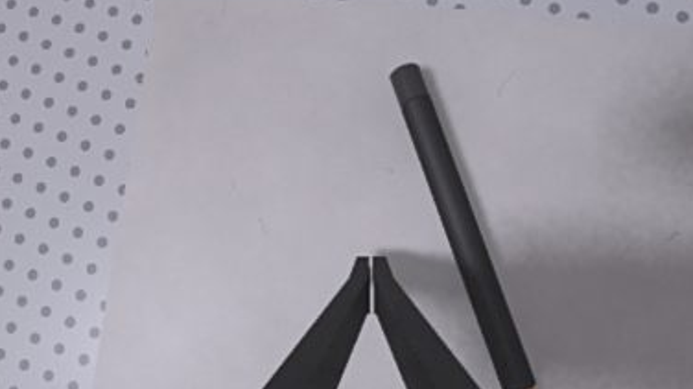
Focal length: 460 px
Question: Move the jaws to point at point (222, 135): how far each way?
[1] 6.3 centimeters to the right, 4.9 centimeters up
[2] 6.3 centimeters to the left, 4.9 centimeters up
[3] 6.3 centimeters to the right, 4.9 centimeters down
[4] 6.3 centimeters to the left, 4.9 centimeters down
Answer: 2

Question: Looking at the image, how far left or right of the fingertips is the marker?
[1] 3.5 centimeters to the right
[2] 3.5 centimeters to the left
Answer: 1

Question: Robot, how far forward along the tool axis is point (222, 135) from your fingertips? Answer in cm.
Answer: 3.0 centimeters.

